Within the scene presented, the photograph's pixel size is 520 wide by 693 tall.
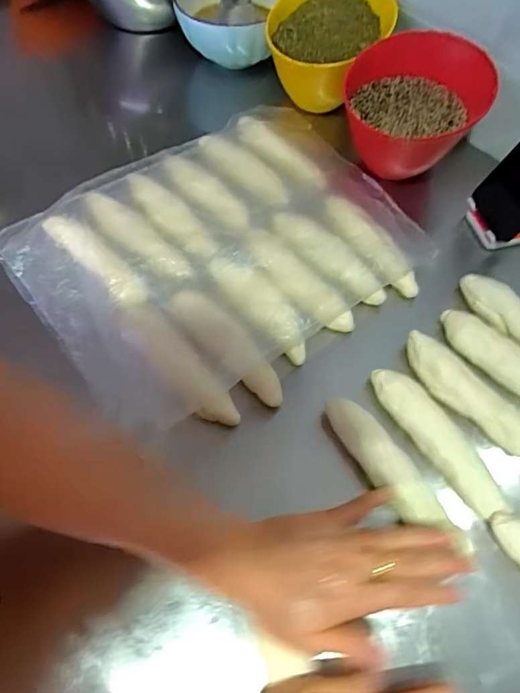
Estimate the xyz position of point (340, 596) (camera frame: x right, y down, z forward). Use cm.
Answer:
(5.7, 17.7, 32.9)

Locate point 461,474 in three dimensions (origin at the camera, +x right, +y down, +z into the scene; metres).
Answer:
(0.177, 0.113, 0.408)

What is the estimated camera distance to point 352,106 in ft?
1.917

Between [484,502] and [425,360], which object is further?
[425,360]

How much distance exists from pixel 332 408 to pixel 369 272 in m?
0.160

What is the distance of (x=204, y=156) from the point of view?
0.583 meters

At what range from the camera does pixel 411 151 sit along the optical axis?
54.4 centimetres

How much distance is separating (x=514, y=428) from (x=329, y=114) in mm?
497

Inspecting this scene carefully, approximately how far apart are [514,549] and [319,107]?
0.592 m

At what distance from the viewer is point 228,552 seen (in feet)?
1.109

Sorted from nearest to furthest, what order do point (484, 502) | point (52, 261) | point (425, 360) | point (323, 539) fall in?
point (323, 539)
point (484, 502)
point (425, 360)
point (52, 261)

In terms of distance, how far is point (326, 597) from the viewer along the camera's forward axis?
328 mm

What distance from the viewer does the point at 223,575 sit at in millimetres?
330

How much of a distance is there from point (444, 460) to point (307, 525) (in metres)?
0.144

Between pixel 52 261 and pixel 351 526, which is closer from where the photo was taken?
pixel 351 526

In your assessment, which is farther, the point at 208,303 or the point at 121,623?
the point at 208,303

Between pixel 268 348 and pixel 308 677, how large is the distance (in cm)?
26.4

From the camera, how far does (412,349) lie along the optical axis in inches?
18.58

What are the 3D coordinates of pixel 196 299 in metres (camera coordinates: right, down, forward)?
(-0.067, -0.048, 0.484)

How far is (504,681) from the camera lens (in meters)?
0.355

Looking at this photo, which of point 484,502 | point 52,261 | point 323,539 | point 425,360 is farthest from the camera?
point 52,261

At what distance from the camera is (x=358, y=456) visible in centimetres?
41.6

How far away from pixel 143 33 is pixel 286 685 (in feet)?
2.969
